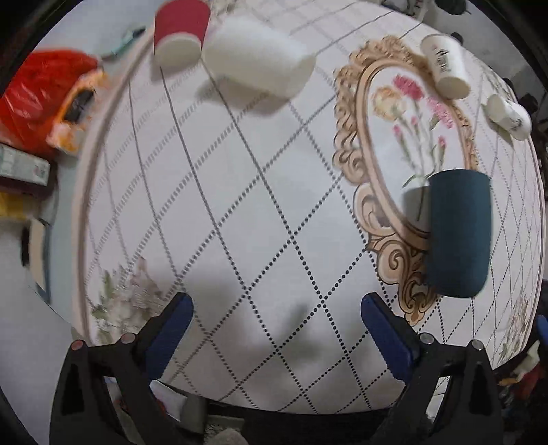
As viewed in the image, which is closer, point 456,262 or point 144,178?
point 456,262

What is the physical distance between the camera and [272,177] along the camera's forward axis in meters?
0.185

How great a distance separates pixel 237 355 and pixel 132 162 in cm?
24.3

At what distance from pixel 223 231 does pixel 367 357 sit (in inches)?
7.46

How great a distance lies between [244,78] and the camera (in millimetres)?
156

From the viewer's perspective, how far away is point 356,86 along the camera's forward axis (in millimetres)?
182

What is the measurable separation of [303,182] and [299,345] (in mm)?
150

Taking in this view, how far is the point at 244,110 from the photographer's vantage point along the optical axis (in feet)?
0.618

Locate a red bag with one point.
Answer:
[33, 99]

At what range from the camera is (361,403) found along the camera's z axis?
168 millimetres

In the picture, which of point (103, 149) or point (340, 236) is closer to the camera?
point (340, 236)

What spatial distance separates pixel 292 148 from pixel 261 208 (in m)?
0.064

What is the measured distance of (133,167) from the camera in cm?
19.5

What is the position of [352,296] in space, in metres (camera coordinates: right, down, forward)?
(0.070, 0.058, 0.176)

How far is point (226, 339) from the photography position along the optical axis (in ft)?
0.594

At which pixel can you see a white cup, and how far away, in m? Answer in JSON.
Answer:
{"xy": [257, 59], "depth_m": 0.134}

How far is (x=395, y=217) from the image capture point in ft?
0.580

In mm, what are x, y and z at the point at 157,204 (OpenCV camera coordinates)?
(-121, -29, 191)

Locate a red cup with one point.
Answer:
(180, 33)

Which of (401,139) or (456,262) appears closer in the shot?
(456,262)

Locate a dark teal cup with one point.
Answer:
[457, 233]
